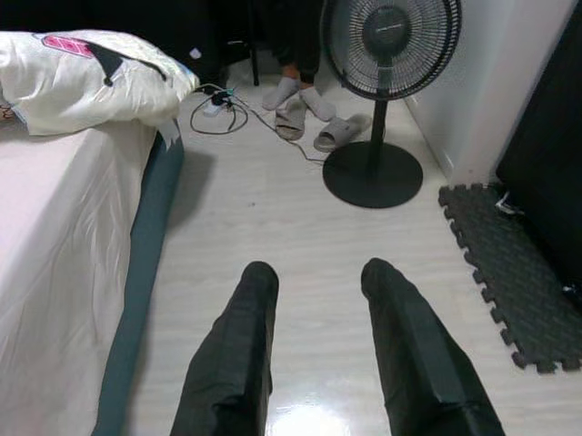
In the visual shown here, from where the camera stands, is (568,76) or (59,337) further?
(568,76)

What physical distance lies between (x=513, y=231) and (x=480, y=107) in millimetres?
351

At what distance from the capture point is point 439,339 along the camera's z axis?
70 millimetres

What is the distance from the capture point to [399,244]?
1050 mm

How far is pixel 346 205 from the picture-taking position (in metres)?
1.168

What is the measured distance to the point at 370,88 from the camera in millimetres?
957

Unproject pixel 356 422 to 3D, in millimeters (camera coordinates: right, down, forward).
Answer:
(129, 418, 761)

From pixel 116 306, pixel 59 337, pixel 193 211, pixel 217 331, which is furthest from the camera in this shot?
pixel 193 211

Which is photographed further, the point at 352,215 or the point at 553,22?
the point at 352,215

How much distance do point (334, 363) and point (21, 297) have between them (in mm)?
612

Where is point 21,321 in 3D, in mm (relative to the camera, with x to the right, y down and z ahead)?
(-388, 144, 526)

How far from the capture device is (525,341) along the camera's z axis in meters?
0.826

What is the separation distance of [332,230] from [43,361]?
2.476 ft

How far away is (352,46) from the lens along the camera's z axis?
36.65 inches

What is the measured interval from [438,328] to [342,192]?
1143 mm

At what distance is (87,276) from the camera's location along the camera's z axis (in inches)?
26.41

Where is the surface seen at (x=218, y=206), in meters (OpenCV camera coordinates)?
(-0.243, -0.042, 1.198)

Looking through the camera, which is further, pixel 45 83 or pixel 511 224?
pixel 511 224

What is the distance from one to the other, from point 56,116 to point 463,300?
98.1cm

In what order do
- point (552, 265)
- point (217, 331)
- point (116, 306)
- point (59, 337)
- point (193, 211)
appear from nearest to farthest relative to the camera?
1. point (217, 331)
2. point (59, 337)
3. point (116, 306)
4. point (552, 265)
5. point (193, 211)

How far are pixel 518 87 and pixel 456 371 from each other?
42.57 inches

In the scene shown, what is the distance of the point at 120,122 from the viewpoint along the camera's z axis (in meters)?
0.814

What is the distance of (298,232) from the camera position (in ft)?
3.619
